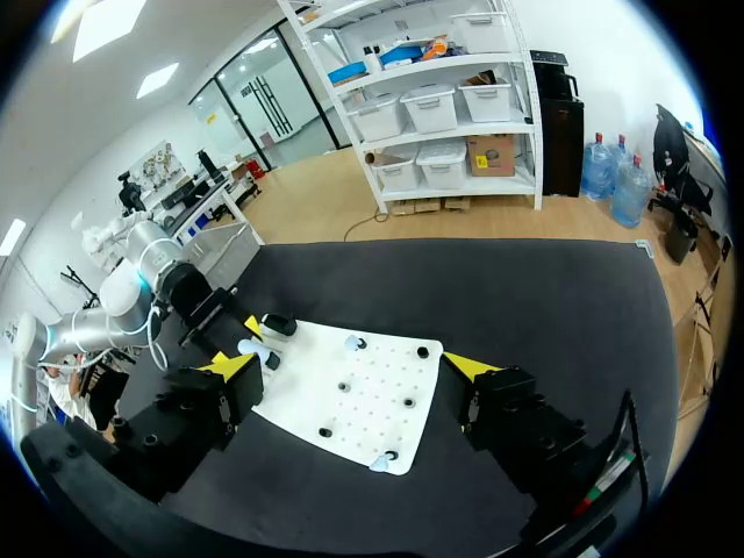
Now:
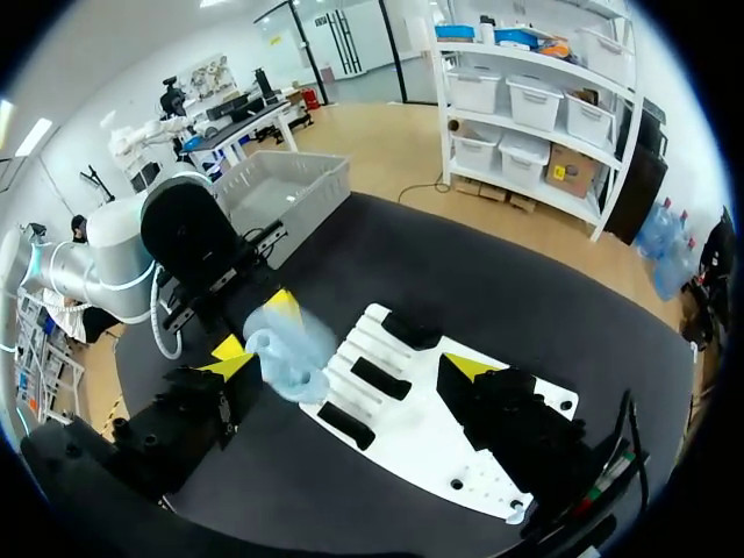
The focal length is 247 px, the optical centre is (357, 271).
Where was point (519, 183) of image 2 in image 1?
[447, 187]
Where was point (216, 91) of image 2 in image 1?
[168, 179]
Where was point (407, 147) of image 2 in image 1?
[345, 190]
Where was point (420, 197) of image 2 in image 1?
[363, 231]
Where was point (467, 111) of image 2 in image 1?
[379, 140]
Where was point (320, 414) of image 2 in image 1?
hidden
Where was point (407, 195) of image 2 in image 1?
[352, 233]
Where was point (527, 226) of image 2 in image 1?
[468, 221]
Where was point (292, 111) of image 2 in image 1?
[240, 184]
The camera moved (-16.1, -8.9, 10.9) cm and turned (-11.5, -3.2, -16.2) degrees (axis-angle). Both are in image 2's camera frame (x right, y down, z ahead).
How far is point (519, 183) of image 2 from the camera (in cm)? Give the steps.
Match in image 1: (447, 187)
Lens distortion: too large to triangulate
Depth by eye ~ 121.2 cm
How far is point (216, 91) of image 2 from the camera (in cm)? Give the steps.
Match in image 1: (168, 179)
Lens distortion: too large to triangulate
Depth by eye ~ 278.5 cm
